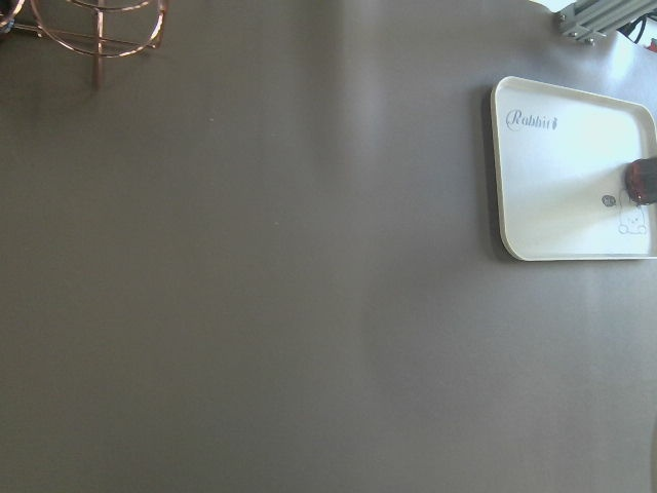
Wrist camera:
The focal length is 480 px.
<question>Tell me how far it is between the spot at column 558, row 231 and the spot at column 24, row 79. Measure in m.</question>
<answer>0.574 metres</answer>
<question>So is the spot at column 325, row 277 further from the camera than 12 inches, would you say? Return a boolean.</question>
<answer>true</answer>
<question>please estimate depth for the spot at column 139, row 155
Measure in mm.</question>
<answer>390 millimetres</answer>
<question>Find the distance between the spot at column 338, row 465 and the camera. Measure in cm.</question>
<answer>43.2 centimetres</answer>
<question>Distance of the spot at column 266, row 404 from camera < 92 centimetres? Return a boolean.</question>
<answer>true</answer>
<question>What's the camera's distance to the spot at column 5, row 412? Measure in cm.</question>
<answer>33.1 centimetres</answer>
